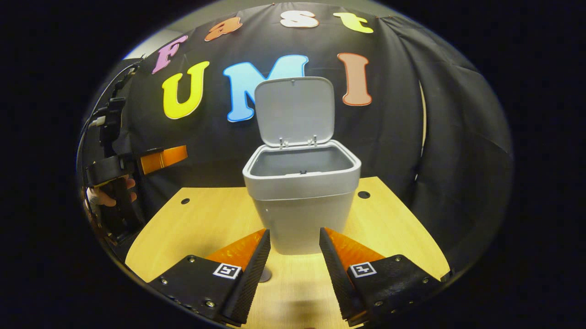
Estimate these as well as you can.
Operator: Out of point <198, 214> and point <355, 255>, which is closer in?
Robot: point <355, 255>
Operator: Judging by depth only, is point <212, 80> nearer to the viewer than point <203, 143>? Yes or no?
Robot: yes
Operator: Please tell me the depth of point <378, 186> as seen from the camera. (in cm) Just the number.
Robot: 60.0
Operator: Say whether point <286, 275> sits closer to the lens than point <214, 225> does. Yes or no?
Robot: yes
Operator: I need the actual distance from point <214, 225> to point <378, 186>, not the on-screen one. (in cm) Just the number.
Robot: 71.4
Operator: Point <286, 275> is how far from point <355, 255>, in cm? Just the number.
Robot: 29.8
